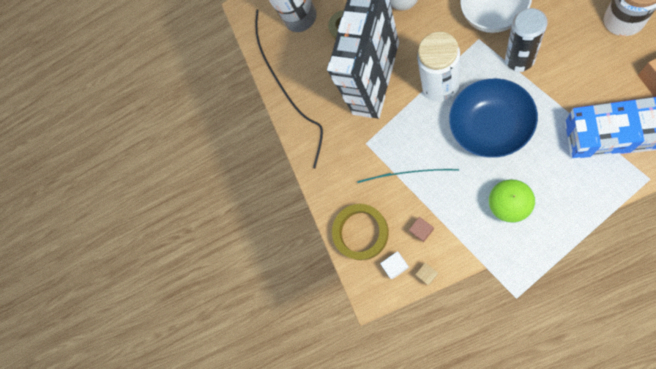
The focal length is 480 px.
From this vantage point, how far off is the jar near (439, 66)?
The jar near (439, 66) sits about 0.785 m away.
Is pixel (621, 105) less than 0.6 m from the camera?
No.
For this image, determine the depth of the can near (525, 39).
Somewhere near 0.781 m.
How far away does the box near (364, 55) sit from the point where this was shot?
Close to 0.763 m.
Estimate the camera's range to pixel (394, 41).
It's roughly 0.937 m from the lens.
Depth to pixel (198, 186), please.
1.749 m from the camera.
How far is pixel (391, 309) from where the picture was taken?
0.863 m or so.
